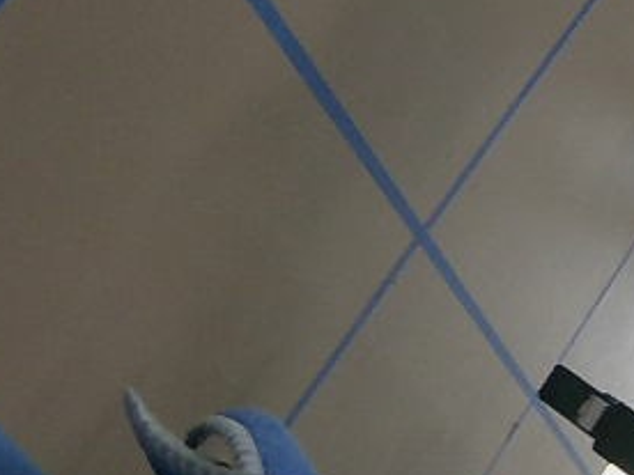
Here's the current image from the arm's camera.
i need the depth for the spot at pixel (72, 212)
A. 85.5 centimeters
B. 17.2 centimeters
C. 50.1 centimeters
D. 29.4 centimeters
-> C
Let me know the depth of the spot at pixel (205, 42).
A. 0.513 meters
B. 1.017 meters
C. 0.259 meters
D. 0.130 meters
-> A
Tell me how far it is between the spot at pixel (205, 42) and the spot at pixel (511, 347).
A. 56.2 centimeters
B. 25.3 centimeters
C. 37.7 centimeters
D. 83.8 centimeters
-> A
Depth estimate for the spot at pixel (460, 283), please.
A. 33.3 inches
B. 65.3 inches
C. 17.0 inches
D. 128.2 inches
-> A
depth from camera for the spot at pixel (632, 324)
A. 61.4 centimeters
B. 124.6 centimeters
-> B
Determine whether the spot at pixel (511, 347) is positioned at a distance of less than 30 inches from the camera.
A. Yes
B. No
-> B
